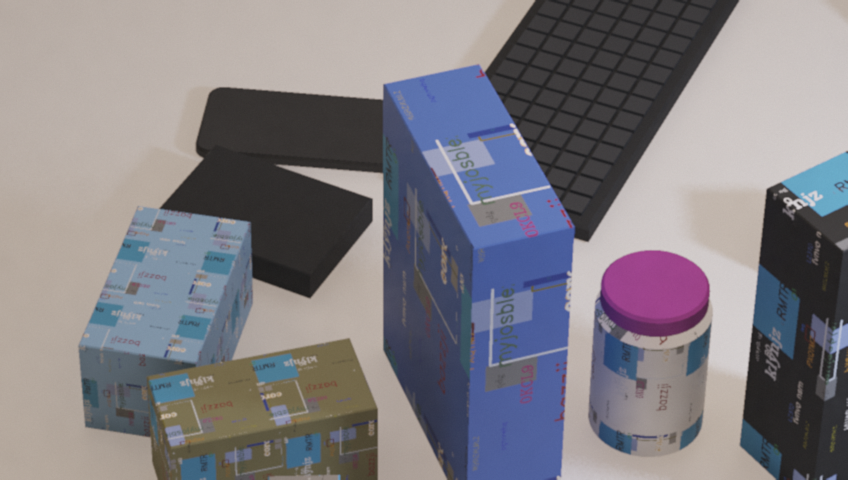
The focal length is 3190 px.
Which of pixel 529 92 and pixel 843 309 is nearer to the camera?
pixel 843 309

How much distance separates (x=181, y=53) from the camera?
7.435 ft

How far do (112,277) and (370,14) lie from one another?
15.84 inches

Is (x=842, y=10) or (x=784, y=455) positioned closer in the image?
(x=784, y=455)

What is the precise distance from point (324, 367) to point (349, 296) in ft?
0.540

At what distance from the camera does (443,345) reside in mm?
1889

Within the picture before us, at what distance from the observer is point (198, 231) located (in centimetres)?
201.4

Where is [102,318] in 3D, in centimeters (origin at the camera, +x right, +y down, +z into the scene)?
(-19.7, 4.8, 195.3)

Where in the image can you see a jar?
(650, 353)

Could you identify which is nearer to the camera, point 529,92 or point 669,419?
point 669,419

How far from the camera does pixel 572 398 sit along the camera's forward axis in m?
2.005

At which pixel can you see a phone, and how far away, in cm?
(295,128), 219.1 cm

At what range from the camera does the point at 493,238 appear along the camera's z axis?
5.869 ft

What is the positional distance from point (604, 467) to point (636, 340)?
101 millimetres

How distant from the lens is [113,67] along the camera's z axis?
2.253 m

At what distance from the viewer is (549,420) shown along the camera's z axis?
1.894 meters

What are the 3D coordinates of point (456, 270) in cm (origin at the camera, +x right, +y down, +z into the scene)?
(1.9, 1.7, 182.6)

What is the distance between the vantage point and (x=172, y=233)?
201.3 cm

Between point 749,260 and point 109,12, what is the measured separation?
0.514m
